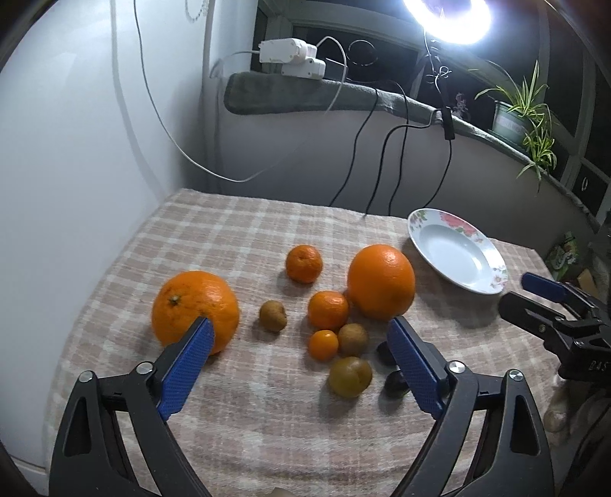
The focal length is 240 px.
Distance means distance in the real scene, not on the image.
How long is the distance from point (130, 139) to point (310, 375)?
0.33 m

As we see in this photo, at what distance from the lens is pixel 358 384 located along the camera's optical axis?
14.4cm

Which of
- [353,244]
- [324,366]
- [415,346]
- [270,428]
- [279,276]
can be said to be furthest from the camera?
[353,244]

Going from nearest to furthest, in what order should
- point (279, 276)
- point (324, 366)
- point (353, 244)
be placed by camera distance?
point (324, 366)
point (279, 276)
point (353, 244)

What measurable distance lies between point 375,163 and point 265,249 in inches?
12.24

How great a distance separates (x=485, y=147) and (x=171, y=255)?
24.55 inches

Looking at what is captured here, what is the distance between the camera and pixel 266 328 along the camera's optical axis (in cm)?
19.7

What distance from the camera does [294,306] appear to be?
0.729ft

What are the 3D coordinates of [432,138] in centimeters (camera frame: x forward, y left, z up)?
(38.2, -26.8, 23.7)

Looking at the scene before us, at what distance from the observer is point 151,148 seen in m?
0.27

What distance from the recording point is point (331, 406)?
5.92 inches

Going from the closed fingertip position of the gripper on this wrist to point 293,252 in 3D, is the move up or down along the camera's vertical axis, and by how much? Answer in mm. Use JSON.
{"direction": "up", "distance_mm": 37}

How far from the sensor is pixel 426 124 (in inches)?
14.15

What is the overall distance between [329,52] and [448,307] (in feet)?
4.02

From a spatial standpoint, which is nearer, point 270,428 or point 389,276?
point 270,428

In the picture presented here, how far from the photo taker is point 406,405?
5.89 inches

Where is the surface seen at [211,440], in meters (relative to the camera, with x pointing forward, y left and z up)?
(0.117, 0.063, -0.130)

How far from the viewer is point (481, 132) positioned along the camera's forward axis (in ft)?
1.14

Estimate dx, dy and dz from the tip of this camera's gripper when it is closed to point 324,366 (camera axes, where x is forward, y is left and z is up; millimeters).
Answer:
(46, -19, -57)

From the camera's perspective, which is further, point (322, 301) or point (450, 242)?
point (450, 242)

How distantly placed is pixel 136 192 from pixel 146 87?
0.15 metres

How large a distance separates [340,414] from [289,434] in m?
0.04

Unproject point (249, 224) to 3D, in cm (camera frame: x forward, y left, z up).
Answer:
(30.5, 6.9, 4.0)

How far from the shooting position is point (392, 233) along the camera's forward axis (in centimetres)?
32.8

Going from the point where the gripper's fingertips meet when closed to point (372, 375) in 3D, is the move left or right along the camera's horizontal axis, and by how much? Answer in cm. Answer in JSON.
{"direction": "right", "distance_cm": 5.3}

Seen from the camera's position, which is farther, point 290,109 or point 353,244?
point 290,109

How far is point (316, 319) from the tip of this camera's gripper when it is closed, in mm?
68
